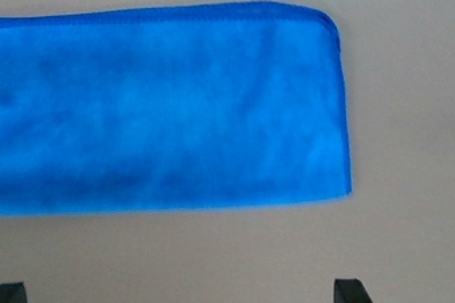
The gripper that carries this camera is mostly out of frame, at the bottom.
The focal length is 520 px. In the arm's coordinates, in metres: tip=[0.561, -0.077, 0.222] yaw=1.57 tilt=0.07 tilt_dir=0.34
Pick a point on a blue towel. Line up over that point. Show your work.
Blue towel: at (192, 106)
Where the gripper would land: (190, 129)
Error right in the image ≈ 0.002 m
Error up in the image ≈ 0.017 m
Image right, in the arm's axes = (cos(yaw), sin(yaw)) = (cos(1.57), sin(1.57)) = (0.001, 1.000)
Image up, in the arm's axes = (-sin(yaw), cos(yaw)) = (-1.000, 0.001)
Move = error right × image right + error up × image up = 0.002 × (0.001, 1.000) + 0.017 × (-1.000, 0.001) = (-0.017, 0.002) m
Goal = tip + move = (0.561, -0.077) + (-0.017, 0.002) = (0.544, -0.075) m
Distance to move = √((-0.017)² + 0.002²) = 0.017 m
Lined up before the move (within 0.02 m)? 0.017 < 0.02, so yes
